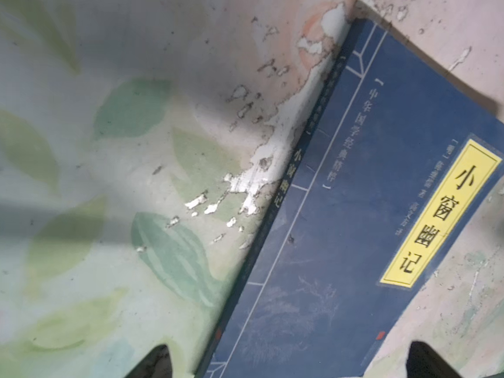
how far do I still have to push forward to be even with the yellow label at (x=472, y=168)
0.089 m
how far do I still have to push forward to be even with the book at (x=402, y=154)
0.073 m
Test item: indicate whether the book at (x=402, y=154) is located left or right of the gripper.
Right
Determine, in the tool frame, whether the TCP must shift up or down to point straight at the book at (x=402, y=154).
Up
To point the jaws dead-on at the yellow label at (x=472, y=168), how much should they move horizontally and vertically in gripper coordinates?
Right: 0.105 m / up: 0.022 m
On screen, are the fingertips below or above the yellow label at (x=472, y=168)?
Below
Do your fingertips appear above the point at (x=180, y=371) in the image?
Yes
